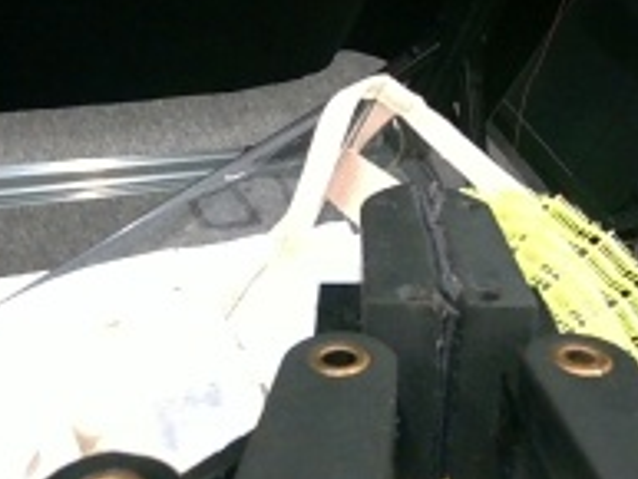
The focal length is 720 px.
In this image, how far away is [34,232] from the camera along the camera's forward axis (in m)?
1.26

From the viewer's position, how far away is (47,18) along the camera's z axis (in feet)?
3.64

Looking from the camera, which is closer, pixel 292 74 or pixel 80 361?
pixel 80 361

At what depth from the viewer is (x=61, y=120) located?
49.85 inches

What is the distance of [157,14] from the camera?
1.20 m

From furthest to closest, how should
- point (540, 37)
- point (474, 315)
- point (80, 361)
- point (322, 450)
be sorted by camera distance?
point (540, 37) > point (80, 361) > point (474, 315) > point (322, 450)

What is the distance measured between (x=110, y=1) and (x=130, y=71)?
153 millimetres

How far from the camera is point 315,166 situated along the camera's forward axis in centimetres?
26.9

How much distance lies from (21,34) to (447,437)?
118.2cm

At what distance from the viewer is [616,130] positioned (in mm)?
1454

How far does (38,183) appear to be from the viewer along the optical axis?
129.3cm

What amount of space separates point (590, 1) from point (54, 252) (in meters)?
1.11

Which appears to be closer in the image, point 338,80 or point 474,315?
point 474,315

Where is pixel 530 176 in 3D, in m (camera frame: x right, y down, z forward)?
(0.483, -0.144, 1.608)

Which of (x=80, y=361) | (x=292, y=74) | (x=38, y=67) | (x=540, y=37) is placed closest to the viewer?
(x=80, y=361)

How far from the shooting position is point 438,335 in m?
0.09

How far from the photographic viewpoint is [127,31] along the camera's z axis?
3.938 ft

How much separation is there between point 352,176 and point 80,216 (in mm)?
1107

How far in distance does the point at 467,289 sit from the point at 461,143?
0.625 ft

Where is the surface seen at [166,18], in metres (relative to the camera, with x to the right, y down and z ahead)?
(-0.256, -0.377, 1.219)

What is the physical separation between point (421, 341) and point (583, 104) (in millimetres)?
1533

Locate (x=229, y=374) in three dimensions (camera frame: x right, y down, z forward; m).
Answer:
(-0.035, 0.053, 0.289)

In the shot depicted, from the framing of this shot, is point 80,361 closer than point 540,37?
Yes
